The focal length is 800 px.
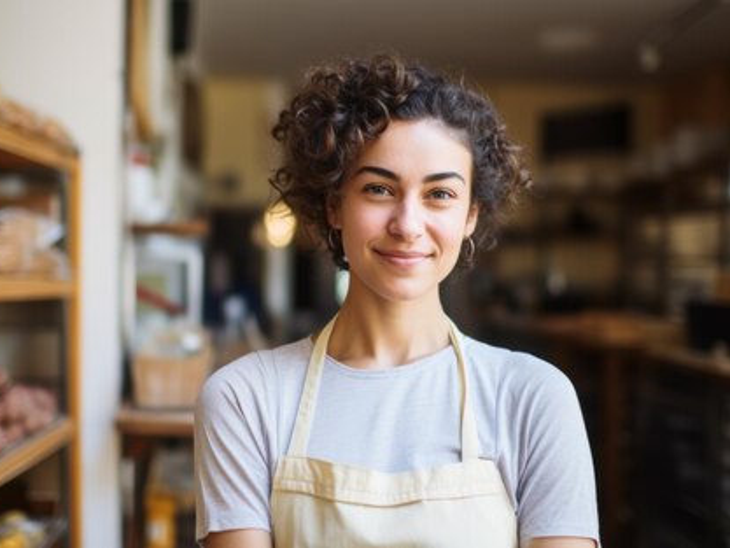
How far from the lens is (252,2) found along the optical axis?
470 centimetres

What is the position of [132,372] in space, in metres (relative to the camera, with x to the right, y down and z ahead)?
(-0.72, 0.30, 2.46)

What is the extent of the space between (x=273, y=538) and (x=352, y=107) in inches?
24.9

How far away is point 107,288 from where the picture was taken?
2362 millimetres

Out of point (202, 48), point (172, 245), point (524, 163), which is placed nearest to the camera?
point (524, 163)

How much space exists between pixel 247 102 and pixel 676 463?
4.66 metres

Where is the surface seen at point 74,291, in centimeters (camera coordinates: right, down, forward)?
(-77, 5, 211)

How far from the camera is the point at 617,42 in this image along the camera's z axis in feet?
18.1

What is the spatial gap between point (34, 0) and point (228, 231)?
4.85 m

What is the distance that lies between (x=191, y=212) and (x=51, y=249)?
395 centimetres

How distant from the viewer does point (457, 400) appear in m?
1.18

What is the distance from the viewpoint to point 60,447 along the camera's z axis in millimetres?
2077

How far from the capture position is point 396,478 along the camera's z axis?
1111 millimetres

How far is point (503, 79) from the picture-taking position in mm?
6940

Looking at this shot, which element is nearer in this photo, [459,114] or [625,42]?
[459,114]

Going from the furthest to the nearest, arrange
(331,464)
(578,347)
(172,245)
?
(578,347)
(172,245)
(331,464)

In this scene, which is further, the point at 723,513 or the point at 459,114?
the point at 723,513

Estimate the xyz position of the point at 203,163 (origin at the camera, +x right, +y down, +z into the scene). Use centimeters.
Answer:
(-136, -93, 676)

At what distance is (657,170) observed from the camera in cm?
614

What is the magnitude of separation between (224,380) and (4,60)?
1.46 metres

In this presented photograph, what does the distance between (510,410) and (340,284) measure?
5934 millimetres

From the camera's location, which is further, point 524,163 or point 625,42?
point 625,42

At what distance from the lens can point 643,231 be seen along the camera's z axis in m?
6.65
